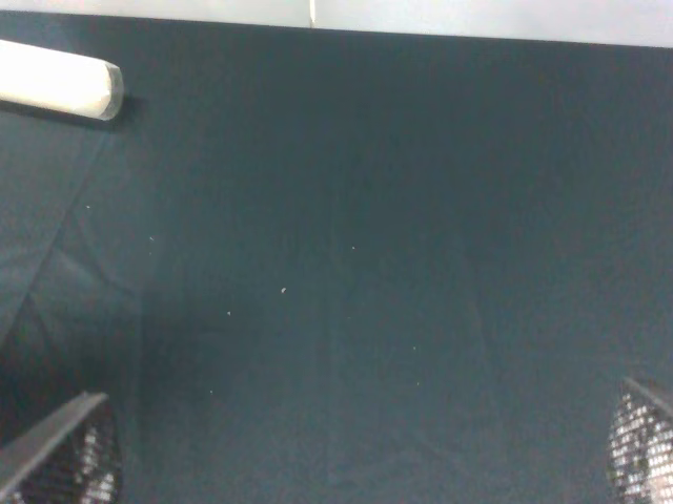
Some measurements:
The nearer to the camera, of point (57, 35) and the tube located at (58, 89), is the tube located at (58, 89).
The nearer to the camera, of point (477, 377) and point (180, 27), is point (477, 377).
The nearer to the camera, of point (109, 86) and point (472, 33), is point (109, 86).
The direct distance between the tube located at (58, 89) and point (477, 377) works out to 40.5 centimeters.
